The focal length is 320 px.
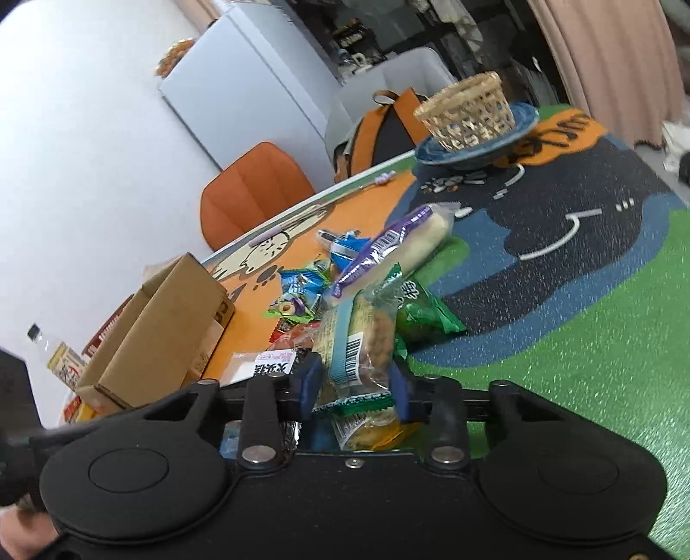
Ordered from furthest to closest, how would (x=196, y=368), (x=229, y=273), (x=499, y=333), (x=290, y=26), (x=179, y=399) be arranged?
(x=290, y=26), (x=229, y=273), (x=196, y=368), (x=499, y=333), (x=179, y=399)

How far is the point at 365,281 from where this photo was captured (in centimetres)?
23.2

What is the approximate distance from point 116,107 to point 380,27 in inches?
103.25

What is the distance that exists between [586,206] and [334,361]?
207 millimetres

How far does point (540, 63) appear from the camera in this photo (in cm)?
108.2

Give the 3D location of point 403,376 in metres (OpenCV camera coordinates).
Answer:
(0.016, 0.031, 0.104)

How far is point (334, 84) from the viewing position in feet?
4.142

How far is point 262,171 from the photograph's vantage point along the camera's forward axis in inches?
44.46

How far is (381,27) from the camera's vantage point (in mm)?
2372

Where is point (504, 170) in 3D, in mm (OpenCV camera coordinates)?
(152, -114, 286)

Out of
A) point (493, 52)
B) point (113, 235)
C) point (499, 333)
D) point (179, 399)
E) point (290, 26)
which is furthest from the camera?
point (493, 52)

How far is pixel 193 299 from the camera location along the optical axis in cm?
34.1

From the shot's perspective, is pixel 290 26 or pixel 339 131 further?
pixel 290 26

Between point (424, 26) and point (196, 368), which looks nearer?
point (196, 368)

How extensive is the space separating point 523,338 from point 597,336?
0.138 feet

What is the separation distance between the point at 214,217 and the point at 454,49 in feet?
8.989

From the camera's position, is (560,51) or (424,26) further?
(424,26)

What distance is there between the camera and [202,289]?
1.165 ft

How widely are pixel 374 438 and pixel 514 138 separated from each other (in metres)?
0.289

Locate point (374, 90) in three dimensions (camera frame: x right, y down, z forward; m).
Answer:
(0.060, -0.559, 0.810)

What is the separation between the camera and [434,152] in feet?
1.151

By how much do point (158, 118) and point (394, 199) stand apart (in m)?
1.257

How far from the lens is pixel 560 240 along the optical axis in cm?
18.3
